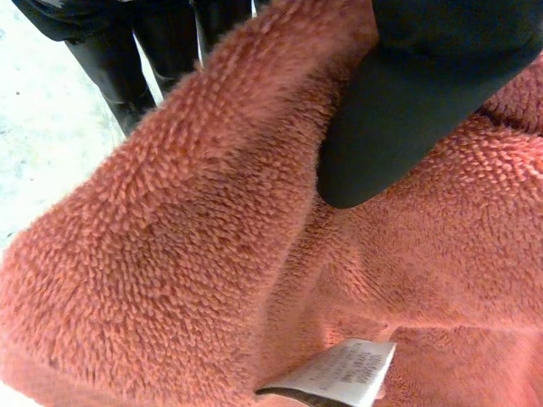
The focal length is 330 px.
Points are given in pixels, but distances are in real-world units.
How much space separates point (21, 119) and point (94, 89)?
123 millimetres

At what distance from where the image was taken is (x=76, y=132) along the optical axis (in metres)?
0.572

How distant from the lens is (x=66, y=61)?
0.549 m

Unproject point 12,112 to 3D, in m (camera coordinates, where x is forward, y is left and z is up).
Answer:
(0.522, 0.412, 0.149)

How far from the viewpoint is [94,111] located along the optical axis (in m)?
0.581

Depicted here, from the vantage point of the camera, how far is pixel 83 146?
581 millimetres

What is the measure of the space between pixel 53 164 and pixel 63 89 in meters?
0.126

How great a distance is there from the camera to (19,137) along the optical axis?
53.2cm

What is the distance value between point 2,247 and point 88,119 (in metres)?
0.253

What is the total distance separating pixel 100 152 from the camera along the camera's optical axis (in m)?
0.596

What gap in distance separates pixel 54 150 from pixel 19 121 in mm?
63

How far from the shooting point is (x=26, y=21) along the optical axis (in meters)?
0.515

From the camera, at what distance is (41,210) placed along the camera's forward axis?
1.844 feet

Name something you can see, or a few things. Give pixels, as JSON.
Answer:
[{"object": "label", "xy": [339, 373]}]

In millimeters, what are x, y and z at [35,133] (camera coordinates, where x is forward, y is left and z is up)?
(541, 389, 120)
